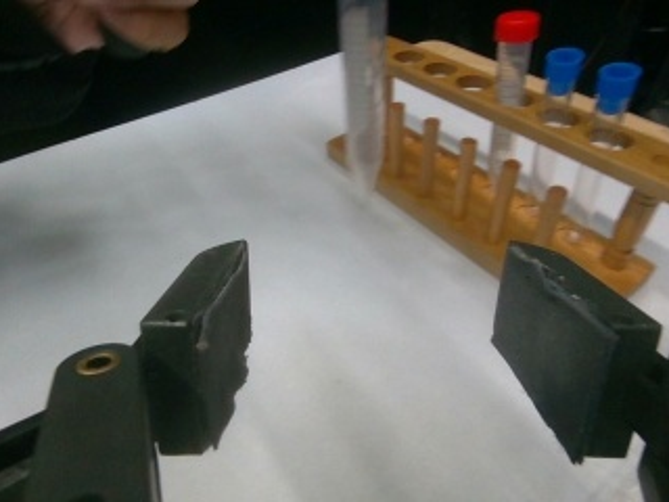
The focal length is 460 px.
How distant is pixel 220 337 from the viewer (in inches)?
3.08

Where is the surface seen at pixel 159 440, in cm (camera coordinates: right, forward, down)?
(-2.9, 7.4, 3.1)

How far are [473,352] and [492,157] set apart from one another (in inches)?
5.22

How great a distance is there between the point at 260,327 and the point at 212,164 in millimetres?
187

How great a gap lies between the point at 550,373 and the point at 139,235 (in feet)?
1.021

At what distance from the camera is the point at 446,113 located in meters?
0.429

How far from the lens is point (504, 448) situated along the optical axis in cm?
21.1

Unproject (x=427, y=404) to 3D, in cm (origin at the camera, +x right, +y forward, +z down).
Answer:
(4.7, 22.8, 7.7)

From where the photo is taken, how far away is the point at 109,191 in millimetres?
374

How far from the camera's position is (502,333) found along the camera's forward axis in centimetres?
10.2

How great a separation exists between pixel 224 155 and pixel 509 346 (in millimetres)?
349

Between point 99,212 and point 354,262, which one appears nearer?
point 354,262

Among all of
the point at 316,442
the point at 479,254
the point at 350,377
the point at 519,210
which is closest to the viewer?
the point at 316,442

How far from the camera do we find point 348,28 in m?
0.157

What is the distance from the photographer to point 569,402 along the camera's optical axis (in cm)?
7.8

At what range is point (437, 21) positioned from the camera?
1.458 meters

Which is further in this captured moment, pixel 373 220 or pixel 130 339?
pixel 373 220
